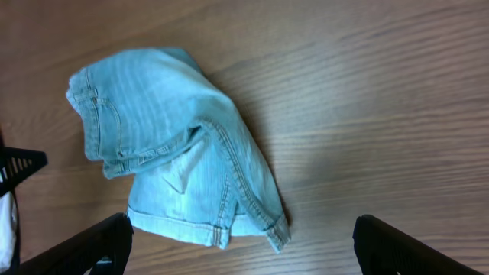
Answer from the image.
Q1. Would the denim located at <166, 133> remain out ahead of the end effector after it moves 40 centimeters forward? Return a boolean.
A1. false

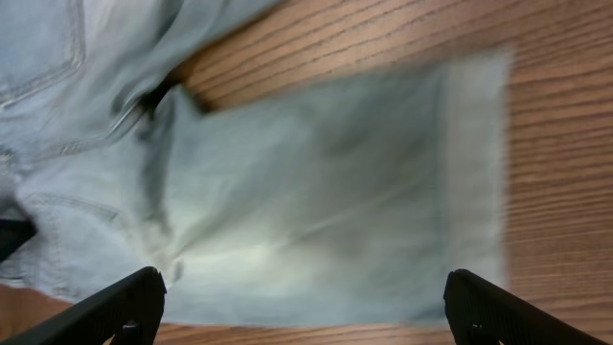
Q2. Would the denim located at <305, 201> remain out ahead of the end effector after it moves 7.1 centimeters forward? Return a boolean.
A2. true

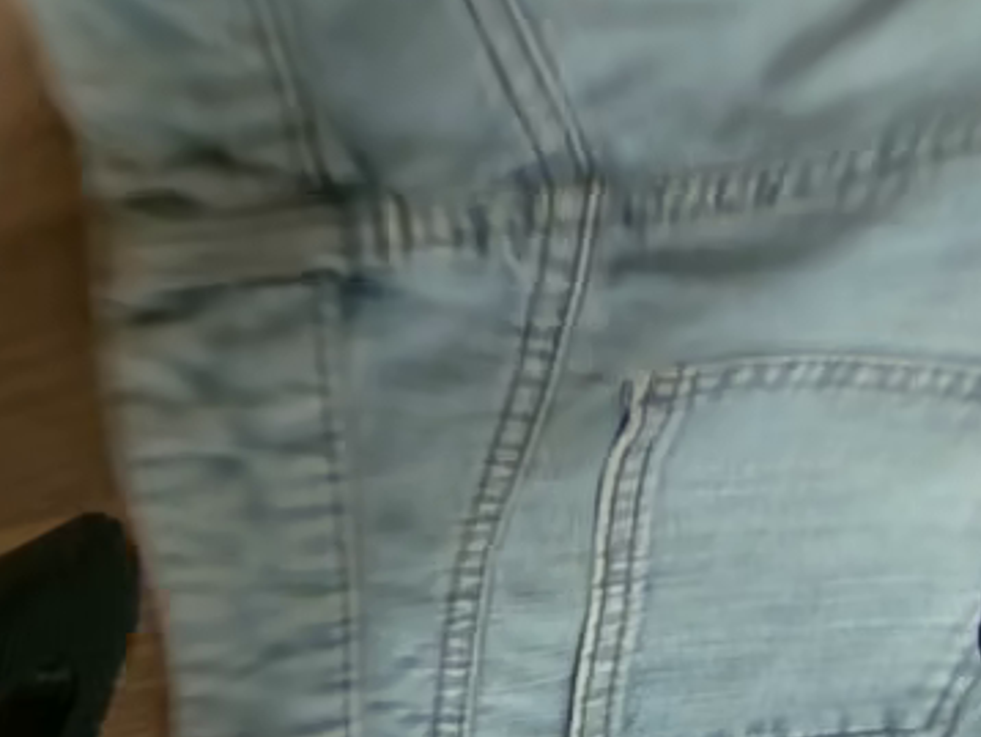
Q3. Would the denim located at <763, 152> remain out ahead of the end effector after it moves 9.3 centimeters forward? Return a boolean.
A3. true

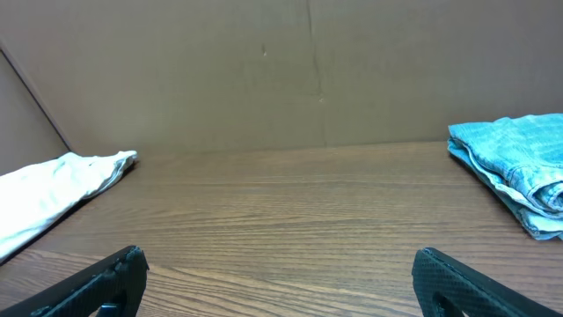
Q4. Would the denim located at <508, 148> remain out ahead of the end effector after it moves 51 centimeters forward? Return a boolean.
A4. false

